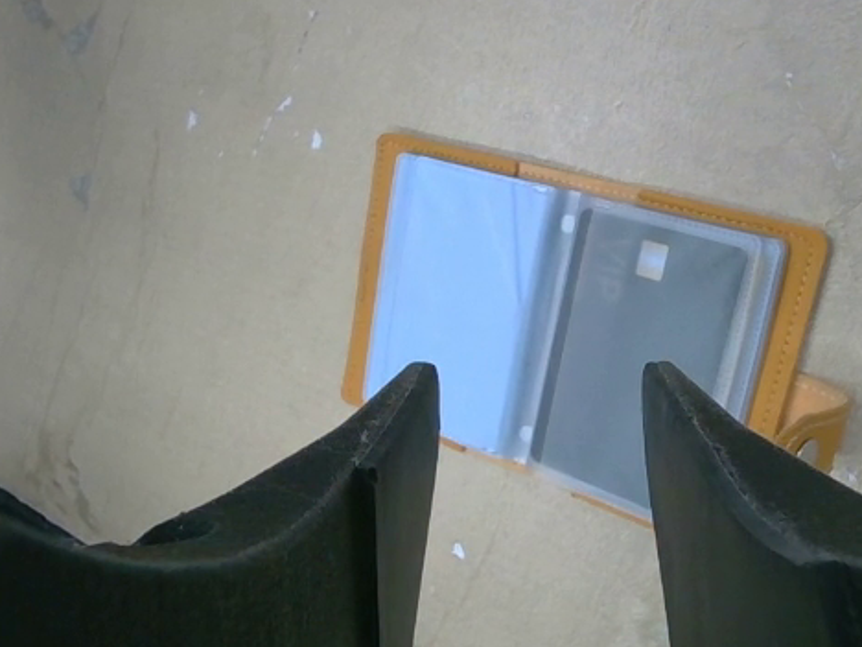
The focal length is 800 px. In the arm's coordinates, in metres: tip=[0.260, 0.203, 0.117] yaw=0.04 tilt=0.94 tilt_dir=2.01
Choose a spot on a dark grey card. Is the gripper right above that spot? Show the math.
Dark grey card: pixel (654, 286)
Spot straight below the gripper: (704, 329)
Error right in the image ≈ -0.013 m
Error up in the image ≈ 0.014 m
Image right, in the arm's axes = (cos(yaw), sin(yaw)) = (cos(0.04), sin(0.04)) = (0.999, 0.040)
Image up, in the arm's axes = (-sin(yaw), cos(yaw)) = (-0.040, 0.999)
Move = error right × image right + error up × image up = -0.013 × (0.999, 0.040) + 0.014 × (-0.040, 0.999) = (-0.014, 0.013) m
New position = tip + move = (0.260, 0.203) + (-0.014, 0.013) = (0.246, 0.216) m
Length of the move = √((-0.014)² + 0.013²) = 0.019 m
Lined up (within 0.02 m)? 0.019 < 0.02, so yes
